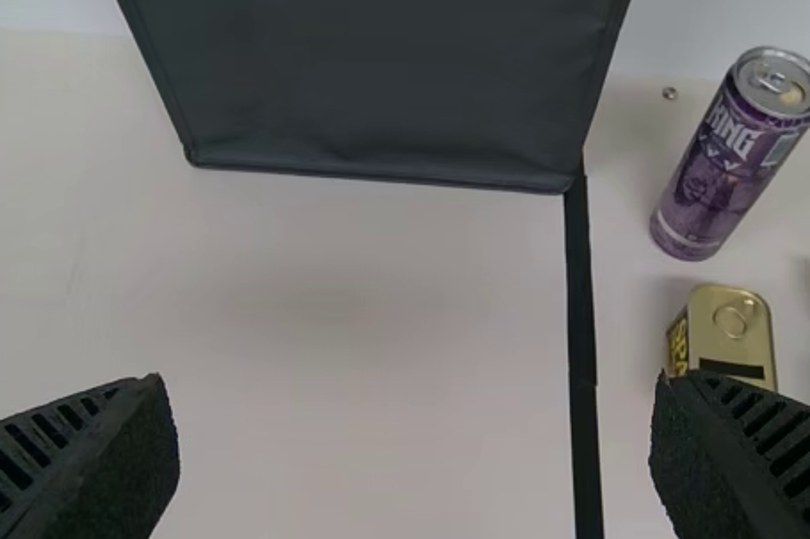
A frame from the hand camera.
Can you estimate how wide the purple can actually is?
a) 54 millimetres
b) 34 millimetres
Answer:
a) 54 millimetres
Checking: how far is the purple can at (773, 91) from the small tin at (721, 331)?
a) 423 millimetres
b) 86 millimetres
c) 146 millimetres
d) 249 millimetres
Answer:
c) 146 millimetres
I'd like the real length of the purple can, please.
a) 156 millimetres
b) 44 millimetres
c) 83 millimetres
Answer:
a) 156 millimetres
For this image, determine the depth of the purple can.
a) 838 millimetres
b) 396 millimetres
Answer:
b) 396 millimetres
